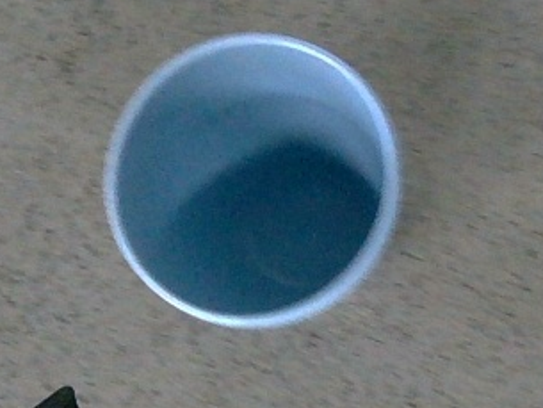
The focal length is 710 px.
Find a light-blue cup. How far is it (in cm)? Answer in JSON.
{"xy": [260, 227], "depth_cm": 28.4}
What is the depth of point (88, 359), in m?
0.291
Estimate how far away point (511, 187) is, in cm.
27.7
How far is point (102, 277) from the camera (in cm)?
29.5
